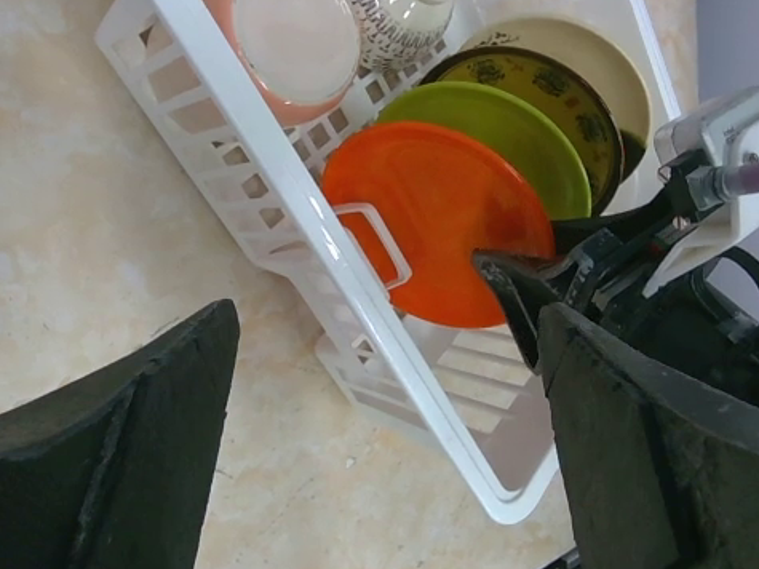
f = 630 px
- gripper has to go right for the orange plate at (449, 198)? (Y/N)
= Y
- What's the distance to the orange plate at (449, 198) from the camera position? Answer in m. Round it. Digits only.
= 0.36
